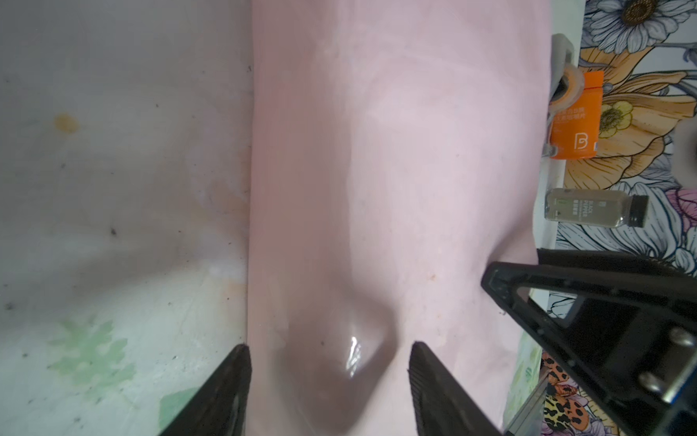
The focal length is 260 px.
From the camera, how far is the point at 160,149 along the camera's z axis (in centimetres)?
10.5

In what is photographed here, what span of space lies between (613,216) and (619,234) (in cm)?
18.0

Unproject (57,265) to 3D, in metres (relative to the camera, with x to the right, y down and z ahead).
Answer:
(-0.106, 0.016, 0.090)

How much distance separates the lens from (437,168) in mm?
85

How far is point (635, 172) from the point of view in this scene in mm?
501

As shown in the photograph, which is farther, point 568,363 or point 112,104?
point 568,363

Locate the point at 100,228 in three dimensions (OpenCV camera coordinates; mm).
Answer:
(-96, 4, 96)

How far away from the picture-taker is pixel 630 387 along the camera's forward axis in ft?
0.404

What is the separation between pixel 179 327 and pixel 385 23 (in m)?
0.138

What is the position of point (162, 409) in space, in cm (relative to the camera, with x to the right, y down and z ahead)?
(-8.6, 8.2, 11.9)

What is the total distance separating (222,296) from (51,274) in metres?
0.062

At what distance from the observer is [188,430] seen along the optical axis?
6.0 centimetres

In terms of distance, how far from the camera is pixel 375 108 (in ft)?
0.221

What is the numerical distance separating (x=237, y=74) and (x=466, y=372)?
0.189 meters

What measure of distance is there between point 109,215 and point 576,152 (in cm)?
52.3

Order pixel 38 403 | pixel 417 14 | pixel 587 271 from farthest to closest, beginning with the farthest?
pixel 587 271
pixel 38 403
pixel 417 14

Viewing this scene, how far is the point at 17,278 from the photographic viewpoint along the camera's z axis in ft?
0.275

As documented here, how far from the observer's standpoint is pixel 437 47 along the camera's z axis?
72 mm

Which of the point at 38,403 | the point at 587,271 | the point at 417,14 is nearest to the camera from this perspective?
the point at 417,14

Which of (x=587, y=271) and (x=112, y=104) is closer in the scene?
(x=112, y=104)

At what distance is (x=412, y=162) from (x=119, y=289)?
122mm

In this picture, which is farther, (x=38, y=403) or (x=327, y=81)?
(x=38, y=403)

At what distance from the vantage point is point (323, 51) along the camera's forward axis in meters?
0.063
